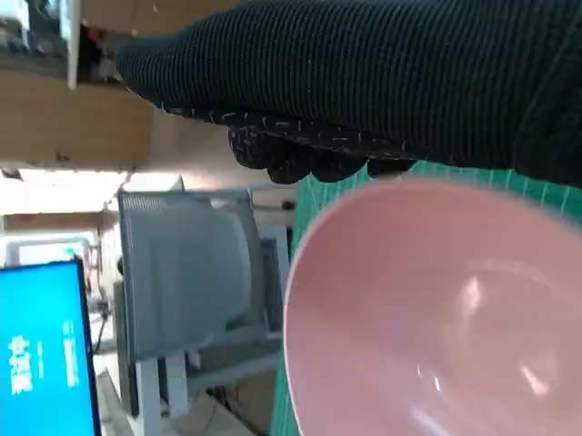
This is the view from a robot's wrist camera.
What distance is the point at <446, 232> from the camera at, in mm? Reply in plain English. The point at <446, 232> has a depth from the camera of 147 mm.
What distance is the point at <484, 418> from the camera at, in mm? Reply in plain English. The point at <484, 418> has a depth from the camera of 147 mm.
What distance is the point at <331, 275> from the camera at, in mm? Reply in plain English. The point at <331, 275> has a depth from the camera of 180 mm.
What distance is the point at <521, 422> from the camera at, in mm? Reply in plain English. The point at <521, 422> has a depth from the camera of 136 mm.
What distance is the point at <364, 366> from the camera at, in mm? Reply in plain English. The point at <364, 366> has a depth from the camera of 178 mm.
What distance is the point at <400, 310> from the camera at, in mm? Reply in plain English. The point at <400, 310> has a depth from the camera of 171 mm.
